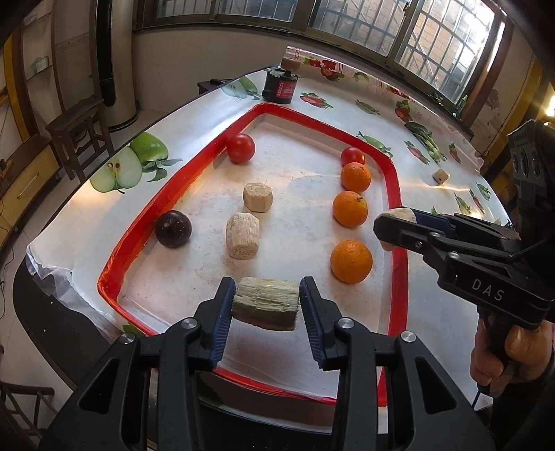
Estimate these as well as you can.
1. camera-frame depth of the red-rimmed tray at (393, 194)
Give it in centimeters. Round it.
Around 23 centimeters.
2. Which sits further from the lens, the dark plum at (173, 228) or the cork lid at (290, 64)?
The cork lid is deeper.
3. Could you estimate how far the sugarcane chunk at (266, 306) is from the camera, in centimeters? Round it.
The camera is 10 centimeters from the sugarcane chunk at (266, 306).
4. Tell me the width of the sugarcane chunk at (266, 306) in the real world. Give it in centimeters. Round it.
Somewhere near 3 centimeters.
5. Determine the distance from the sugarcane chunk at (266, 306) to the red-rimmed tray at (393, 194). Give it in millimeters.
The distance is about 216 millimeters.
